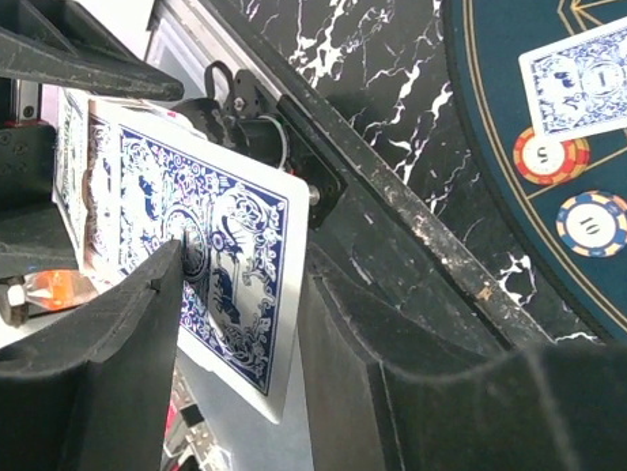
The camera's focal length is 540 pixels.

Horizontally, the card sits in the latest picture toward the right.
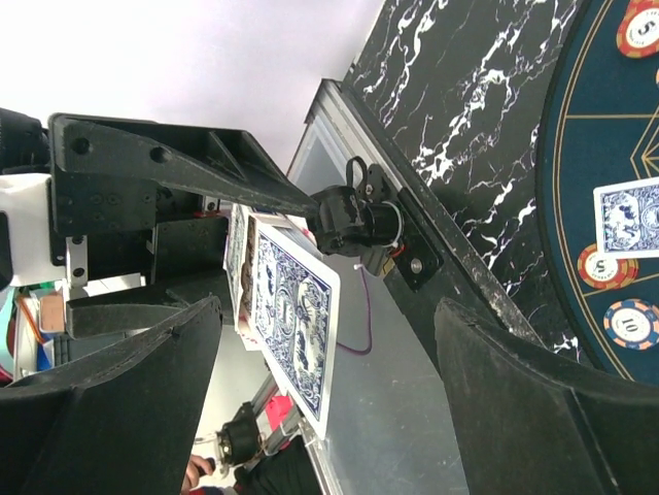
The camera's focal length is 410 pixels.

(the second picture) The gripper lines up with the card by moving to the right.
